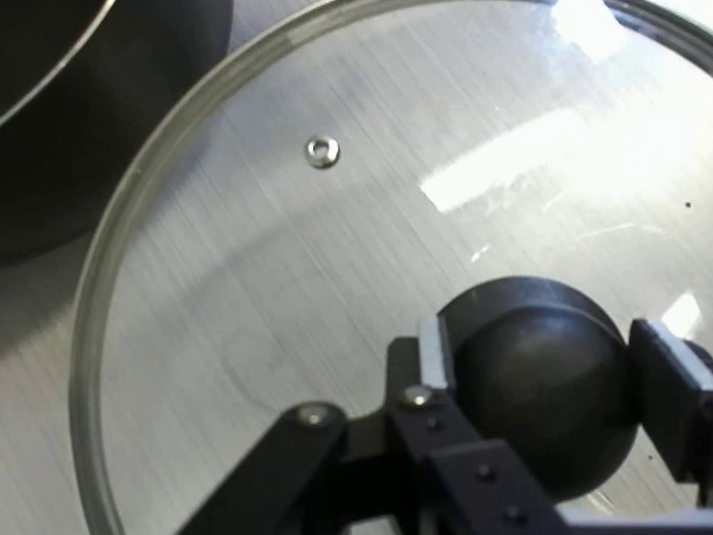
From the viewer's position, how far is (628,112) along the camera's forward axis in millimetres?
285

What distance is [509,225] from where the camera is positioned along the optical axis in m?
0.28

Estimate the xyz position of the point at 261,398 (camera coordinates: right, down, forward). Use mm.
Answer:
(-38, 54, 280)

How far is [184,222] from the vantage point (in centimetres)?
30.5

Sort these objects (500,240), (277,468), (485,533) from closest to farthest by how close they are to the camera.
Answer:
(485,533), (277,468), (500,240)

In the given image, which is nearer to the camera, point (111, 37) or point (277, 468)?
point (277, 468)

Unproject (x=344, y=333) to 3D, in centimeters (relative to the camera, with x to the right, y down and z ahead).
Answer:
(-0.5, 2.7, 28.1)

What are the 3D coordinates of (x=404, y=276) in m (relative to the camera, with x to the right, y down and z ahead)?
(0.020, 0.004, 0.283)

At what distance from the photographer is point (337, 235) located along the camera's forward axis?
0.959 ft

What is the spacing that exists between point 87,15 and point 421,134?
17.6 centimetres

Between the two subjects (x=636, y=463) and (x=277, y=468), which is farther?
(x=636, y=463)

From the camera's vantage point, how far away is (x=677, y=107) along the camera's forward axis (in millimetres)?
282

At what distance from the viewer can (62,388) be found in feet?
0.97

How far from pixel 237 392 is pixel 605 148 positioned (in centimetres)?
18.5

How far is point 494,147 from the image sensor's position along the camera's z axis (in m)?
0.29

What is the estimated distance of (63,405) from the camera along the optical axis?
0.29 metres

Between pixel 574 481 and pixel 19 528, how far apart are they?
9.28 inches

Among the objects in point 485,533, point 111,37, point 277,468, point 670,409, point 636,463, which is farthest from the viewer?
point 636,463

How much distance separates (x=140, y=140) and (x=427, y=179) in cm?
11.5

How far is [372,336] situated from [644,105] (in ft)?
0.50

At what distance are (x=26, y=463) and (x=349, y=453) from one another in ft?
0.74

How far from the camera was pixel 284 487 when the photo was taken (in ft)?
0.33

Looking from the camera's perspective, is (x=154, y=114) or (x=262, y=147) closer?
(x=154, y=114)
